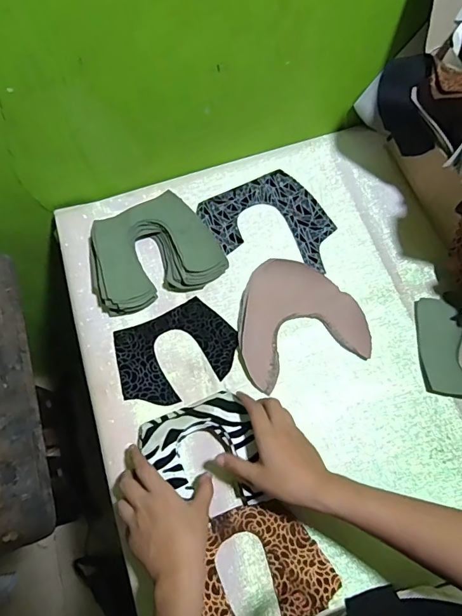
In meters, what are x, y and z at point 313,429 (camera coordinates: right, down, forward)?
(0.103, 0.151, 0.548)

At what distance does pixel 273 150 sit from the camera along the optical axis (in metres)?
0.67

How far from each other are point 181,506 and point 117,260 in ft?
1.04

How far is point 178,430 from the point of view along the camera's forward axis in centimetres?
52.3

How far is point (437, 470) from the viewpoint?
0.52 metres

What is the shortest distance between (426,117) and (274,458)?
1.395ft

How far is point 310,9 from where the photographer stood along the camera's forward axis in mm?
488

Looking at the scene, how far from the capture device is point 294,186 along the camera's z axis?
652 mm

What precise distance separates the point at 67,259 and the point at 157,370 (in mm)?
205

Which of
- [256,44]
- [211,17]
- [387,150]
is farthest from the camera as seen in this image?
[387,150]

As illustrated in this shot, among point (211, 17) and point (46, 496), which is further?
point (46, 496)

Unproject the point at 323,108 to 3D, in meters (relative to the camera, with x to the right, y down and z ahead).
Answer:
(0.131, -0.283, 0.628)

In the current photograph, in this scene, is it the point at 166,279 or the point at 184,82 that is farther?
the point at 166,279

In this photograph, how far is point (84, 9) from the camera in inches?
16.20

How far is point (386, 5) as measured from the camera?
506 millimetres

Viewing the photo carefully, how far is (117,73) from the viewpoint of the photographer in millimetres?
478

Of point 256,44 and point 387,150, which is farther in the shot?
point 387,150

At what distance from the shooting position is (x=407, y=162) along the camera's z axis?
61.8 centimetres

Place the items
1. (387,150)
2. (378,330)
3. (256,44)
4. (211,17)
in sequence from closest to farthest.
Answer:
1. (211,17)
2. (256,44)
3. (378,330)
4. (387,150)

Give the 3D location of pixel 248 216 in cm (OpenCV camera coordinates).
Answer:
(2.5, -13.2, 63.9)

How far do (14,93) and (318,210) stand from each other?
404mm

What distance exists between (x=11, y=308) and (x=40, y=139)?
233mm

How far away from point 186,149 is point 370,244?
289 mm
